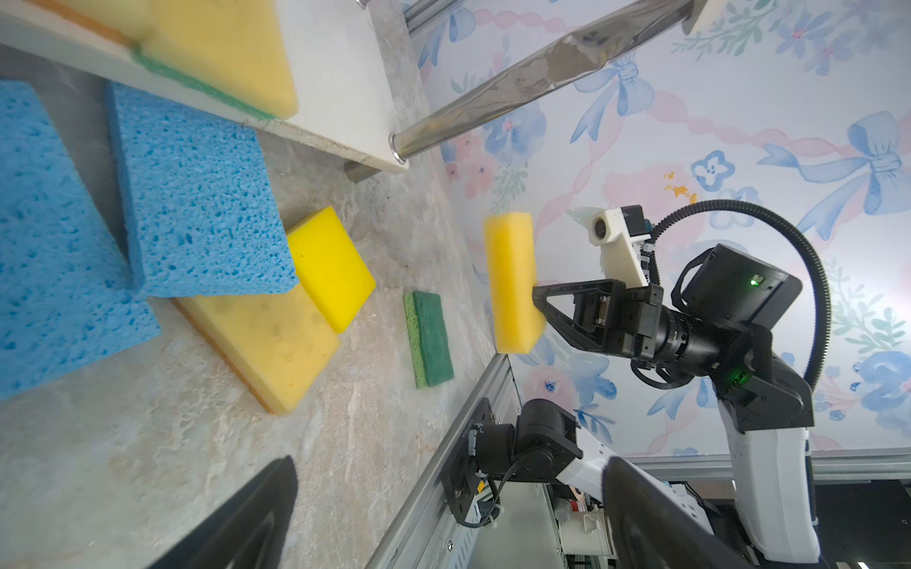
<question>Would a small pan to the left move the metal post at (x=612, y=36) closer to the edge of the picture?
A. yes
B. no</question>
<answer>A</answer>
<question>Sharing only one half of the picture, left or right, which half would mostly leave out the metal post at (x=612, y=36)?
A. right
B. left</question>
<answer>B</answer>
<question>If this photo were mirrored horizontally, on which side of the orange-yellow sponge at (x=507, y=230) would the gripper appear, right or left?
A. left
B. right</question>
<answer>B</answer>
<question>If the orange-yellow sponge at (x=507, y=230) were picked up and set down right beside the green sponge at (x=428, y=340), would it have moved mostly toward the camera or away from the camera?
A. away from the camera
B. toward the camera</question>
<answer>A</answer>
<question>Starting a slow downward pan at the top of the picture, which would a viewer see before the other: the metal post at (x=612, y=36) or the green sponge at (x=428, y=340)?
A. the metal post
B. the green sponge</question>
<answer>A</answer>
<question>Suppose a cable pulls the green sponge at (x=428, y=340) and the metal post at (x=612, y=36) toward the lens at the same speed. Does the metal post at (x=612, y=36) arrive first?
A. no
B. yes</question>
<answer>B</answer>
